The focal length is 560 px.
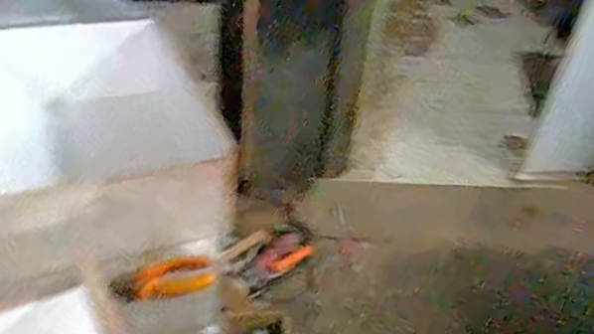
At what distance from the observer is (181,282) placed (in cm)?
76.2

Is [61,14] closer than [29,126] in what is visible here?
No

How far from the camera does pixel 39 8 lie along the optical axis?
4.933ft

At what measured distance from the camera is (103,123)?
1.077m

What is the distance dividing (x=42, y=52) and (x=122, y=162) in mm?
254

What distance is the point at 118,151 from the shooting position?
3.625 ft

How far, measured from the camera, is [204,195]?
0.784m

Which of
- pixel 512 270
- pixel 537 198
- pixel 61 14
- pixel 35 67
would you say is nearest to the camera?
pixel 537 198

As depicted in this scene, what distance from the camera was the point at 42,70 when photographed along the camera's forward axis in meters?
1.005

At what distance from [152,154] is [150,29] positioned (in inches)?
10.15

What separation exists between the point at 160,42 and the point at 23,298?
0.497 m

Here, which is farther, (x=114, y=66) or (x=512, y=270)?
(x=114, y=66)

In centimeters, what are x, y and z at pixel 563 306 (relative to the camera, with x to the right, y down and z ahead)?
(18.0, 9.4, 38.0)

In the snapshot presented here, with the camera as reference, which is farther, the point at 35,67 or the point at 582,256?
the point at 35,67

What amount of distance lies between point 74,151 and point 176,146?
19.5 centimetres

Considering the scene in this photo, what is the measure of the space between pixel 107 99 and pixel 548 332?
88.2 cm

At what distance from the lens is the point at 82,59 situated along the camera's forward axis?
100.3 centimetres

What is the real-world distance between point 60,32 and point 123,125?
204 mm

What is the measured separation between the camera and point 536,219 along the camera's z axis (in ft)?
1.194

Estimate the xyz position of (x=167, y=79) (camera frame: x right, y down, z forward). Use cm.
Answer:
(-23.7, -16.1, 102.7)

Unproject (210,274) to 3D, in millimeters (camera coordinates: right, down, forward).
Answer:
(-119, 148, 771)

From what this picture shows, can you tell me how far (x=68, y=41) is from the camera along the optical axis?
98.3 cm

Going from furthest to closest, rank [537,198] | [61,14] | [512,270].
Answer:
1. [61,14]
2. [512,270]
3. [537,198]
